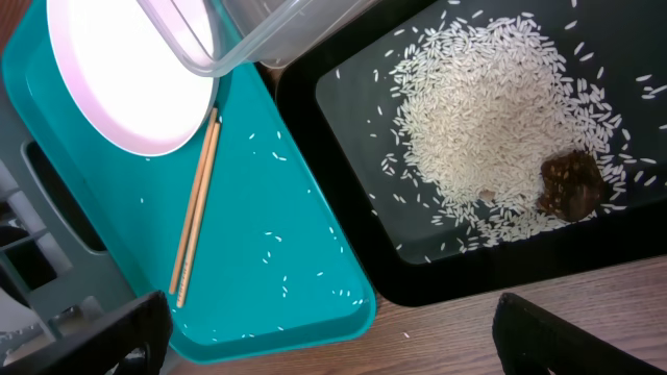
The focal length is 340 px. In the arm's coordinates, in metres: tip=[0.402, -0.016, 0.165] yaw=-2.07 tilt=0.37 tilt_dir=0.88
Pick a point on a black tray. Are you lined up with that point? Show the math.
Black tray: at (608, 241)
Where the gripper would land: (415, 158)
Gap right in the image ~ 0.123 m
Gap up in the image ~ -0.038 m
Image right, in the arm's axes = (cos(yaw), sin(yaw)) = (cos(-2.07), sin(-2.07)) = (-0.479, -0.878)
Image up, in the arm's axes = (-sin(yaw), cos(yaw)) = (0.878, -0.479)
Move = gap right * image right + gap up * image up = 0.123 * (-0.479, -0.878) + (-0.038) * (0.878, -0.479) = (-0.092, -0.090) m
New position = tip + move = (0.402, -0.016) + (-0.092, -0.090) = (0.310, -0.106) m
Distance to move = sqrt((-0.092)**2 + (-0.090)**2) = 0.129 m
Lined up (within 0.02 m)? 0.129 >= 0.02, so no
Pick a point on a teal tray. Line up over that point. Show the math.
Teal tray: at (237, 322)
Where the gripper would land: (415, 158)
Gap right in the image ~ -0.176 m
Gap up in the image ~ -0.209 m
Image right, in the arm's axes = (cos(yaw), sin(yaw)) = (cos(-2.07), sin(-2.07)) = (-0.479, -0.878)
Image up, in the arm's axes = (-sin(yaw), cos(yaw)) = (0.878, -0.479)
Move = gap right * image right + gap up * image up = -0.176 * (-0.479, -0.878) + (-0.209) * (0.878, -0.479) = (-0.099, 0.255) m
New position = tip + move = (0.402, -0.016) + (-0.099, 0.255) = (0.303, 0.239) m
Distance to move = sqrt((-0.099)**2 + 0.255**2) = 0.274 m
Lined up before moving (within 0.02 m)? 0.274 >= 0.02, so no
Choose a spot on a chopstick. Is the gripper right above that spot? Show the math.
Chopstick: at (214, 110)
Where the gripper would land: (415, 158)
Gap right in the image ~ -0.171 m
Gap up in the image ~ 0.024 m
Image right, in the arm's axes = (cos(yaw), sin(yaw)) = (cos(-2.07), sin(-2.07)) = (-0.479, -0.878)
Image up, in the arm's axes = (-sin(yaw), cos(yaw)) = (0.878, -0.479)
Move = gap right * image right + gap up * image up = -0.171 * (-0.479, -0.878) + 0.024 * (0.878, -0.479) = (0.103, 0.139) m
New position = tip + move = (0.402, -0.016) + (0.103, 0.139) = (0.505, 0.123) m
Distance to move = sqrt(0.103**2 + 0.139**2) = 0.173 m
Lined up (within 0.02 m)? 0.173 >= 0.02, so no
